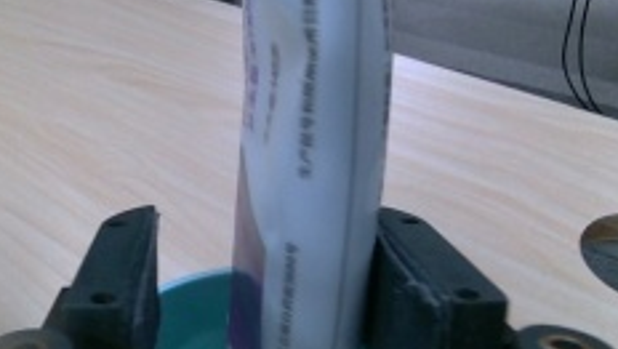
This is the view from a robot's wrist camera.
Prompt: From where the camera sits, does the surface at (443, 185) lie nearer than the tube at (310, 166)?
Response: nope

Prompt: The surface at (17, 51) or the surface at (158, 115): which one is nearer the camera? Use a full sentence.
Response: Looking at the surface at (17, 51) and the surface at (158, 115), what sits nearer the lens is the surface at (158, 115).

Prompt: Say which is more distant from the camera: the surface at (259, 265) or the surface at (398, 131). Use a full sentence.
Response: Given the surface at (259, 265) and the surface at (398, 131), the farther one from the lens is the surface at (398, 131).

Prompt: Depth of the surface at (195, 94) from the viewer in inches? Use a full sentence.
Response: The distance between the camera and the surface at (195, 94) comes out to 14.1 inches.

